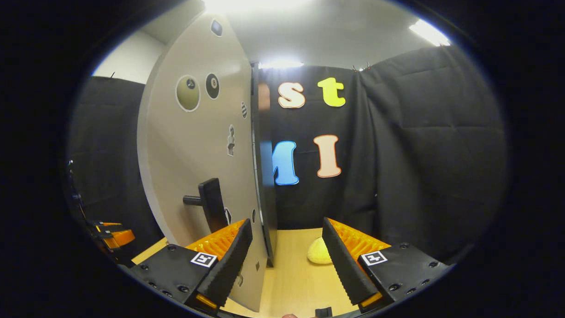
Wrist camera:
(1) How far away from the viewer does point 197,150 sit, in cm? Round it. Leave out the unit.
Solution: 15
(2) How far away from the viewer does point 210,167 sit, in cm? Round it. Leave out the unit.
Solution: 17
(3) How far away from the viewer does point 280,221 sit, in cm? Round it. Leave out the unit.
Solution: 91
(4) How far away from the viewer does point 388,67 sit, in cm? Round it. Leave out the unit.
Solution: 64
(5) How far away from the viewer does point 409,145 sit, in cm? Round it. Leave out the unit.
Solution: 58
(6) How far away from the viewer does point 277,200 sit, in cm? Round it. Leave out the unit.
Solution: 91
